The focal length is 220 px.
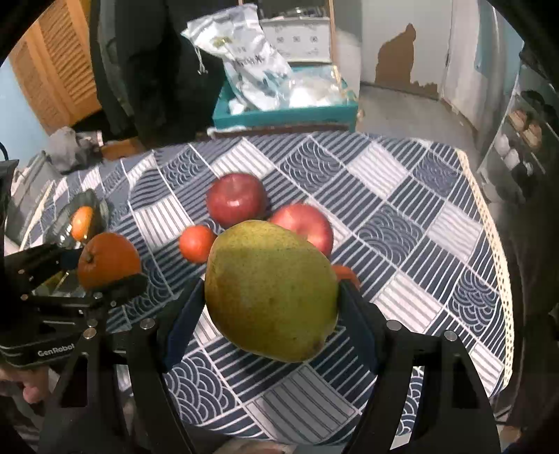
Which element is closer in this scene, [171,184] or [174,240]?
[174,240]

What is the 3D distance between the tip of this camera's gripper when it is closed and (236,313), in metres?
0.038

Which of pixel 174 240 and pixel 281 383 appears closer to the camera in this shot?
pixel 281 383

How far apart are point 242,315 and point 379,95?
159.9 cm

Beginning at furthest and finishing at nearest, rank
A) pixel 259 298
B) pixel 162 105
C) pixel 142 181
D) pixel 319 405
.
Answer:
pixel 162 105 > pixel 142 181 > pixel 319 405 > pixel 259 298

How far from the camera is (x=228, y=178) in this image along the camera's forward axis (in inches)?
9.56

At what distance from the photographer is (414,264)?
212mm

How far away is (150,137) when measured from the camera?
0.771 meters

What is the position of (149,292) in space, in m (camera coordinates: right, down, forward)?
(-0.154, 0.085, 0.236)

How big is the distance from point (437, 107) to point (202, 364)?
6.065ft

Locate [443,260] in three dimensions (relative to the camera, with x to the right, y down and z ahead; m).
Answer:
(0.217, 0.042, 0.202)

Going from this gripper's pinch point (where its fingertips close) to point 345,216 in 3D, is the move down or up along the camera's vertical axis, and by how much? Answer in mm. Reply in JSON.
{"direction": "up", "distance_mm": 49}

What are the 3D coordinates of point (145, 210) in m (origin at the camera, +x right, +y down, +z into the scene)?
(-0.192, -0.024, 0.293)

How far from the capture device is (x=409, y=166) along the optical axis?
10.93 inches

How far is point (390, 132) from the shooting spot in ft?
3.035

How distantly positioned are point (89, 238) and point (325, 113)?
0.528 m

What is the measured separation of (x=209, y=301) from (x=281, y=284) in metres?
0.041

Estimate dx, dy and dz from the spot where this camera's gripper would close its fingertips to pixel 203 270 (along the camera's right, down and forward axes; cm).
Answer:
(-8.3, 1.8, 12.2)

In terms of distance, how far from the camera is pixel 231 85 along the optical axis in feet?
1.568

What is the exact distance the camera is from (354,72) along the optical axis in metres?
0.812

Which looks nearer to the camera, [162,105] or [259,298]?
[259,298]

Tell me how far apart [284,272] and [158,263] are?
225 millimetres

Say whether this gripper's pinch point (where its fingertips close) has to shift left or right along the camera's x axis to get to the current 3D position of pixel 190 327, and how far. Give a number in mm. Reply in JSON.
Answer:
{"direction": "left", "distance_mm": 39}

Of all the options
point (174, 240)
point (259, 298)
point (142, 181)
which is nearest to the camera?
point (259, 298)

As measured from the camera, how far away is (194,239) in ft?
0.760

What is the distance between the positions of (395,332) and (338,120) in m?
0.496

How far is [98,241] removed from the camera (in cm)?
13.3
